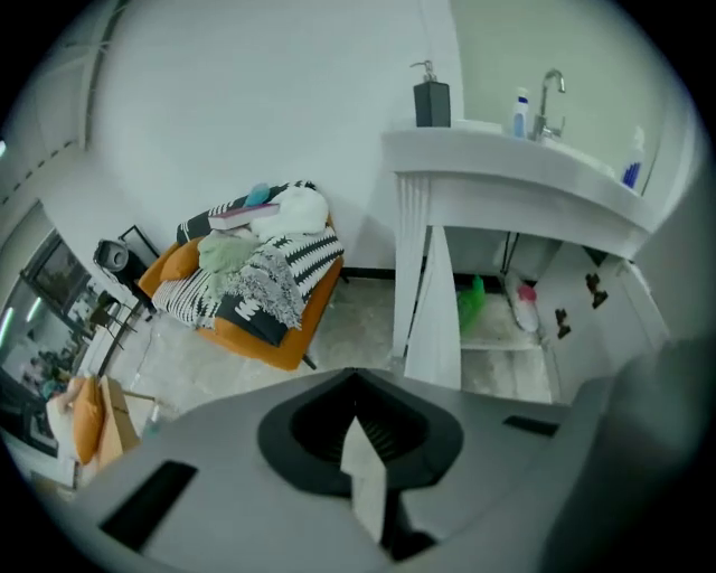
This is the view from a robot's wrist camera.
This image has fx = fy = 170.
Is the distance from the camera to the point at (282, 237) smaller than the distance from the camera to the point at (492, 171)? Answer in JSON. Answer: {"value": false}
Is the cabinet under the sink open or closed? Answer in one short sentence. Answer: The cabinet under the sink is open.
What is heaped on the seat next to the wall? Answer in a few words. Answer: Blankets, cushions and other soft items
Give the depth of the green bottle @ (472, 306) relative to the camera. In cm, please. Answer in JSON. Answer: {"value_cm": 45.2}
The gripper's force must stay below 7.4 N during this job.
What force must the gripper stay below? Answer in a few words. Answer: 7.4 N
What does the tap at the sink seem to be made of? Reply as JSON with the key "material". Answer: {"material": "metal"}
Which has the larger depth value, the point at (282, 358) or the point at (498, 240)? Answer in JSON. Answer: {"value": "point at (498, 240)"}
